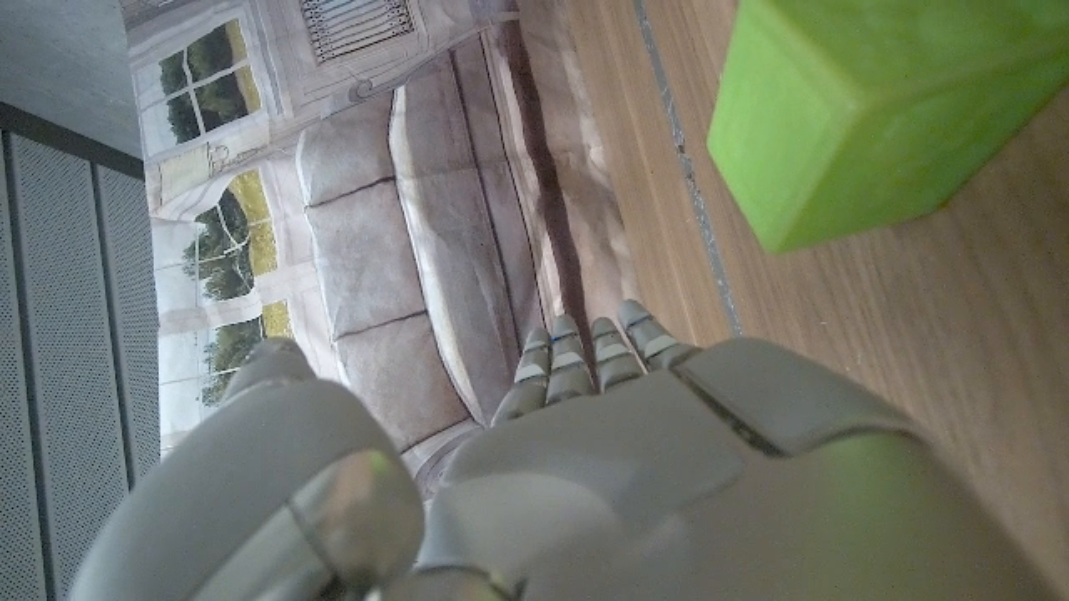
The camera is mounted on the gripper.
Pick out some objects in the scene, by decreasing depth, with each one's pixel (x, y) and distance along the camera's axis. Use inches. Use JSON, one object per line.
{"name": "gray perforated panel", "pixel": [126, 222], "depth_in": 50.5}
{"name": "printed fabric backdrop", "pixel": [400, 192], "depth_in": 21.5}
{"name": "green plastic box", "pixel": [832, 119], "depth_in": 3.6}

